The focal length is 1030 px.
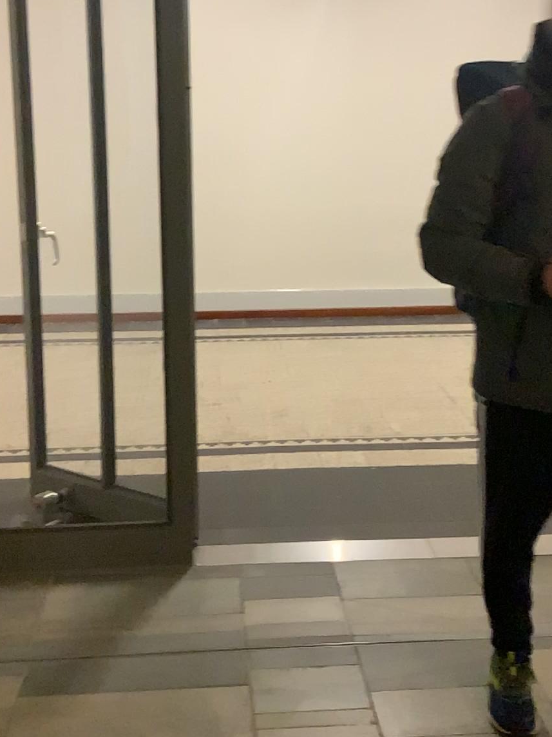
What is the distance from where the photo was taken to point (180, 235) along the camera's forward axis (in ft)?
10.8

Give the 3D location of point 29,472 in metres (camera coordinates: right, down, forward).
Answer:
(-0.86, 0.36, 3.68)

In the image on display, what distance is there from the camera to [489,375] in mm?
2321

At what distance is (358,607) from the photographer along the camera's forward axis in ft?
10.5

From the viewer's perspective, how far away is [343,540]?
145 inches

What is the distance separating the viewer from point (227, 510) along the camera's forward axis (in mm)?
3936

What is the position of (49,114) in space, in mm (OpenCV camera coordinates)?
(-1027, -1147, 4585)

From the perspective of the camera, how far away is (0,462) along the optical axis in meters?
4.42

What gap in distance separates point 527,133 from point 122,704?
172cm

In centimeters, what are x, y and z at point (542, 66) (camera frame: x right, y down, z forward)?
(56, -63, 210)

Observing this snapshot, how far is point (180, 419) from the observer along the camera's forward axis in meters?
3.42

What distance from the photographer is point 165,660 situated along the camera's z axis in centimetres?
290

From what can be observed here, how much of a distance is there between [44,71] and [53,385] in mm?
1426

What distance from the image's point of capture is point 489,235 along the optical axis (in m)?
2.20
